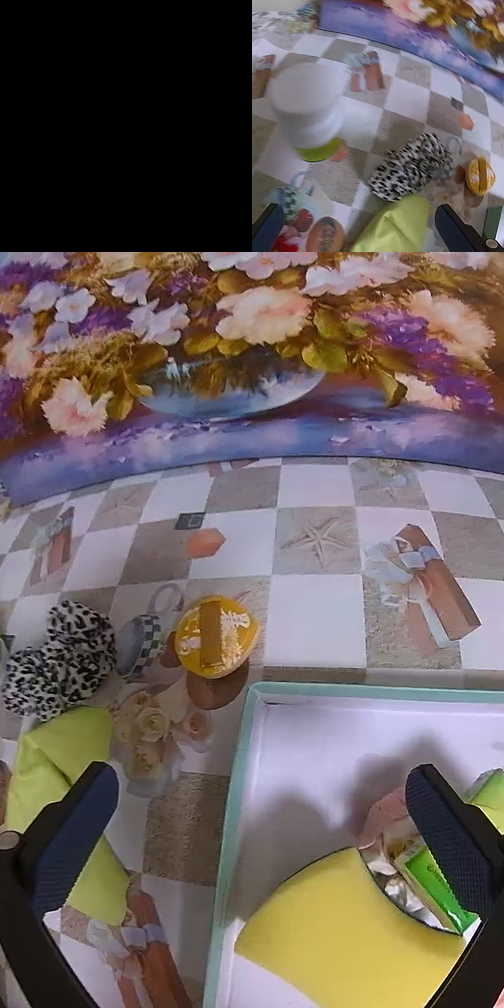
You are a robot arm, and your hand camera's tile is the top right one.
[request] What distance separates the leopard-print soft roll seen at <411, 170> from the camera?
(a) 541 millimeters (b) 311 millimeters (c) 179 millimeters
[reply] c
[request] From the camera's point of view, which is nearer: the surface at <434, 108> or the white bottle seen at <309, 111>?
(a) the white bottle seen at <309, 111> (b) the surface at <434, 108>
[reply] a
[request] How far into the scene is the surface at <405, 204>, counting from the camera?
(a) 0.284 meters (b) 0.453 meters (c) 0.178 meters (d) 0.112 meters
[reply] c
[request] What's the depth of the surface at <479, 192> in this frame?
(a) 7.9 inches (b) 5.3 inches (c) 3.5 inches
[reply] a
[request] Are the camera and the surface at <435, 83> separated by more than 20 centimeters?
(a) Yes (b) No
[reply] a
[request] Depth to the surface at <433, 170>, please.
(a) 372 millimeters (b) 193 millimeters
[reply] b
